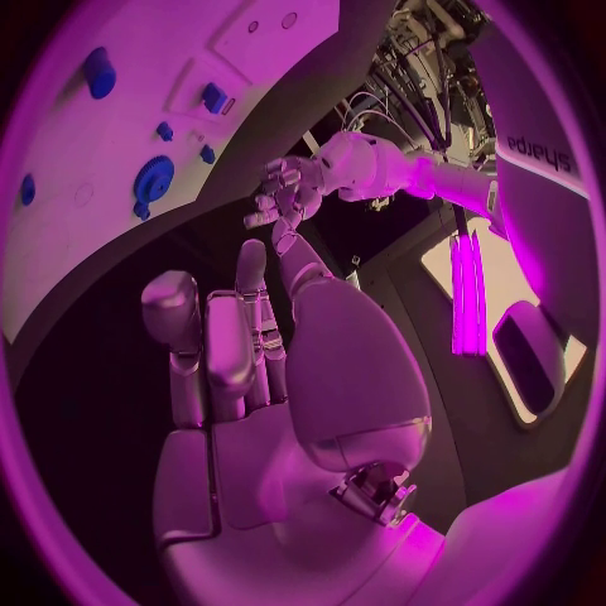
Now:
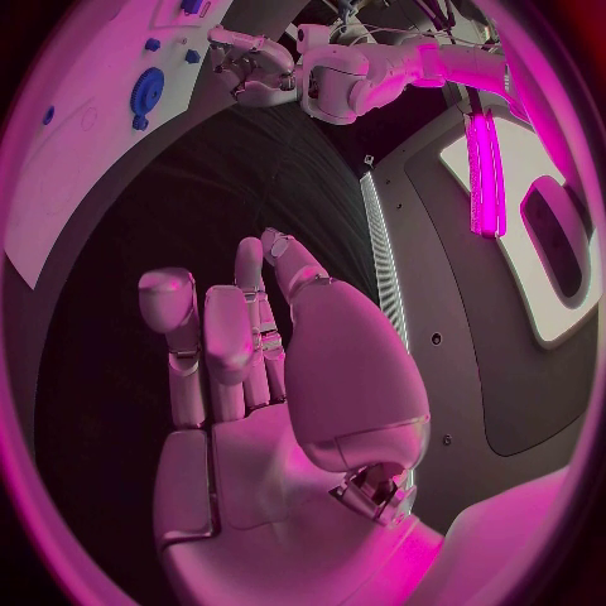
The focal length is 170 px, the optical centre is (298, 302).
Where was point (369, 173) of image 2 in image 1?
[355, 272]
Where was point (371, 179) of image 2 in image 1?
[357, 279]
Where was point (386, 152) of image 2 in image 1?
[373, 254]
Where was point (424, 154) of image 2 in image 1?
[407, 258]
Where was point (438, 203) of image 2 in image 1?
[419, 306]
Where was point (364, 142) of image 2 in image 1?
[352, 242]
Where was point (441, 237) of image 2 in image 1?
[421, 340]
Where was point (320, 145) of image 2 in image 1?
[312, 242]
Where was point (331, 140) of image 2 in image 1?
[323, 238]
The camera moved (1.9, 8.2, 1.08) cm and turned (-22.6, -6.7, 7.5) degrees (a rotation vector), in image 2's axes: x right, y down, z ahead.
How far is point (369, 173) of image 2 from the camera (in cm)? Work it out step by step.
Match in image 1: (355, 272)
Lens distortion: too large to triangulate
Estimated depth ≈ 245.1 cm
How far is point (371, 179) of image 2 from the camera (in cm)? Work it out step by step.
Match in image 1: (357, 279)
Lens distortion: too large to triangulate
Estimated depth ≈ 234.2 cm
